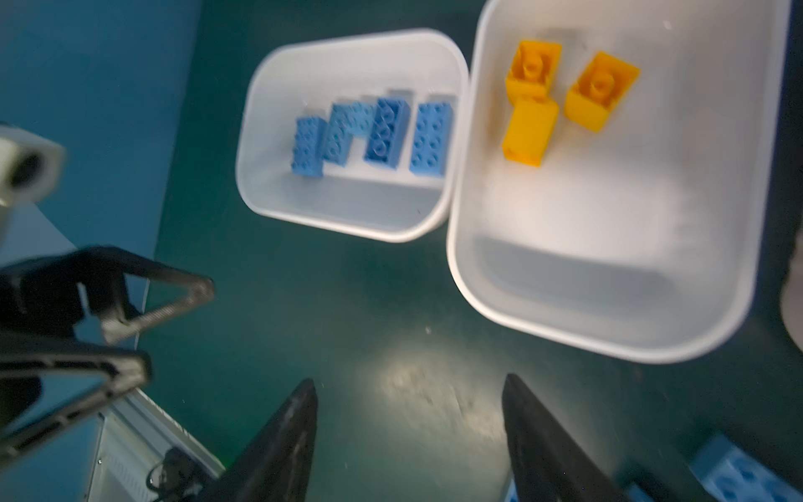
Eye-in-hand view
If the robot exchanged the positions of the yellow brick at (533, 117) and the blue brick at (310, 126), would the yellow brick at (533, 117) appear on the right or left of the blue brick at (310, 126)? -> left
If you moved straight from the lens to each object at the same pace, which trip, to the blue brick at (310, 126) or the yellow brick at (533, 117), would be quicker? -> the yellow brick
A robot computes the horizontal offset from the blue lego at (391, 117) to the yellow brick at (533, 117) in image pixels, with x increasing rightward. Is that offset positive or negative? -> positive
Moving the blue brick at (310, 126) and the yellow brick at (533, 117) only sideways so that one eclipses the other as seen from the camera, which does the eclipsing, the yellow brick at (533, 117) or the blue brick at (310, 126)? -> the yellow brick
